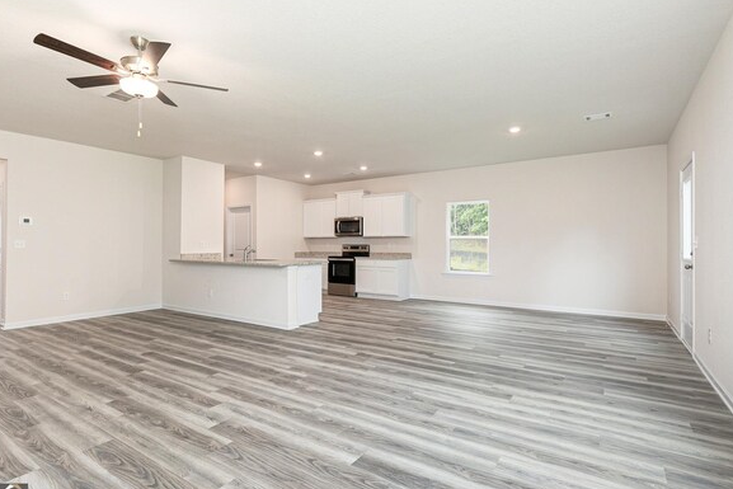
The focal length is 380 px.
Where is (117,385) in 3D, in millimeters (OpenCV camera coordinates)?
(-2082, 1176, 3157)

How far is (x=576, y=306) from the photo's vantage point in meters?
6.63

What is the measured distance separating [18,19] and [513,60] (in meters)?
3.65

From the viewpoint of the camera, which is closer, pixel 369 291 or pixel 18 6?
pixel 18 6

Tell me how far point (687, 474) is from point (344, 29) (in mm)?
3312

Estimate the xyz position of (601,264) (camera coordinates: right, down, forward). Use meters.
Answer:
(3.82, 0.33, 6.42)

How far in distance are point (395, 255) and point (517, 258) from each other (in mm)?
2472

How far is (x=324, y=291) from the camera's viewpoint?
9.17 meters

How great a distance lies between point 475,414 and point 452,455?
1.91 ft

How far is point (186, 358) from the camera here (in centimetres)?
391

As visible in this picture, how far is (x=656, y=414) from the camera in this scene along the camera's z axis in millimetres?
2738

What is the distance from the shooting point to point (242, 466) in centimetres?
204

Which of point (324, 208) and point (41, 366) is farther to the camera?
point (324, 208)

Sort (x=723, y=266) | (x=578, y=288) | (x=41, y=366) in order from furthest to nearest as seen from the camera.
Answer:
(x=578, y=288) > (x=41, y=366) > (x=723, y=266)

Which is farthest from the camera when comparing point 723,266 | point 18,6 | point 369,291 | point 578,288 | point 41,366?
point 369,291

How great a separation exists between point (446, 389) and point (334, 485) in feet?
4.93

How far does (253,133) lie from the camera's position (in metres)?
5.24

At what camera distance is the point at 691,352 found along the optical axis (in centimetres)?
417

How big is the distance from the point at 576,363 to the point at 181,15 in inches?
176

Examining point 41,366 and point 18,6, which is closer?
point 18,6

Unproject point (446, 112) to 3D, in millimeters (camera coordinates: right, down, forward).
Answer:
(918, -1527, 4452)

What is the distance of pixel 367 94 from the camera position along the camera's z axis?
391 cm

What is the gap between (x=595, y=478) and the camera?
6.53ft
